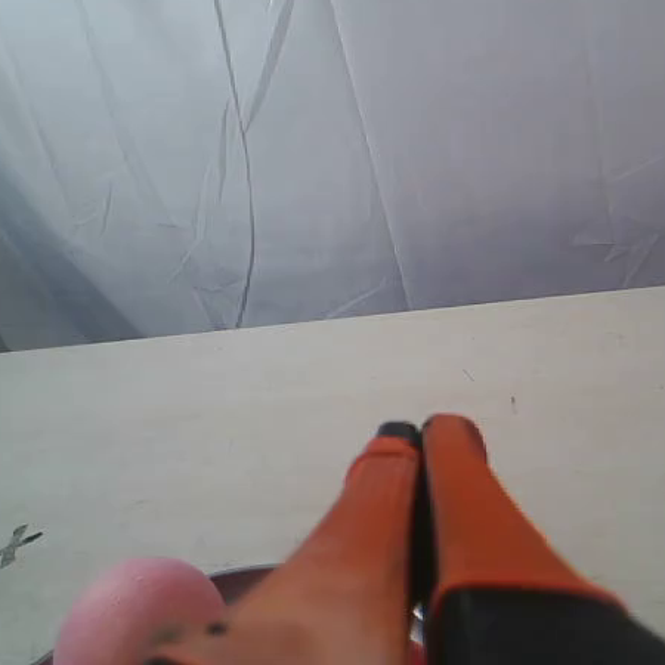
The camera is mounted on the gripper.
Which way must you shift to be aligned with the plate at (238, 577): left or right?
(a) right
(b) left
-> b
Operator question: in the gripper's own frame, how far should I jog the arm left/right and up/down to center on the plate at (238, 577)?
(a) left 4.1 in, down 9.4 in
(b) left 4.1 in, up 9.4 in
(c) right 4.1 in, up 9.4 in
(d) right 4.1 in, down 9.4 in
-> a
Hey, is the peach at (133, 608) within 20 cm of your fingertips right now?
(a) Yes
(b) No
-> b
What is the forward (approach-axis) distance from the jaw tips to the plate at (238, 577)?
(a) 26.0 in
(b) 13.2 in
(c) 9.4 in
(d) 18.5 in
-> c
